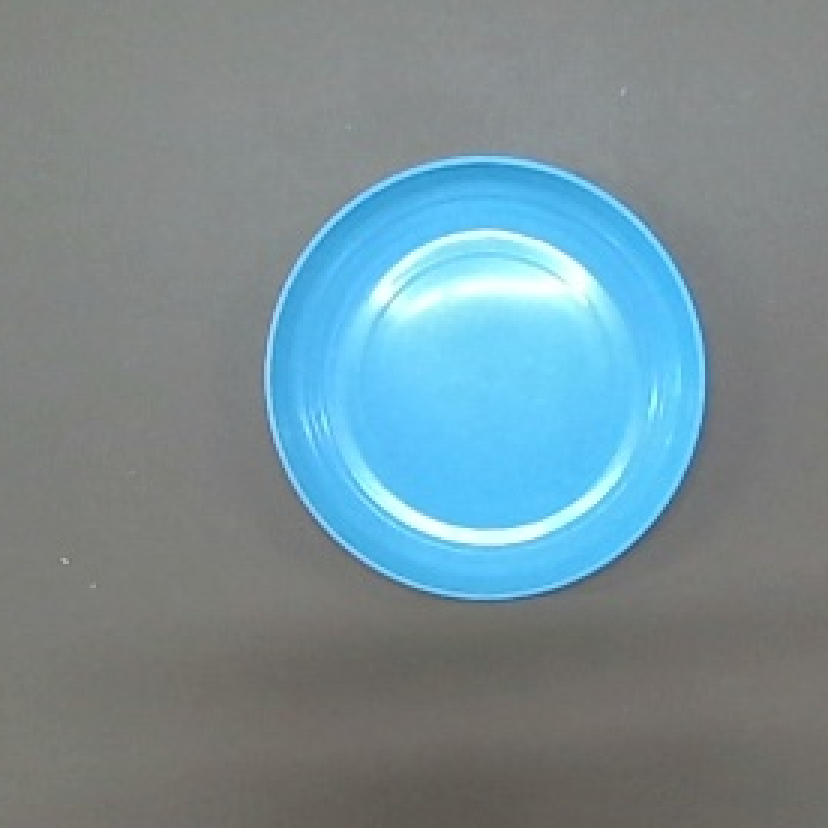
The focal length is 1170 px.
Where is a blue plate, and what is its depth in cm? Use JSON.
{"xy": [484, 337], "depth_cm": 53.6}
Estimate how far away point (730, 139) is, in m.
0.528
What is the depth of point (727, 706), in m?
0.565
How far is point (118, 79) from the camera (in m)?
0.526
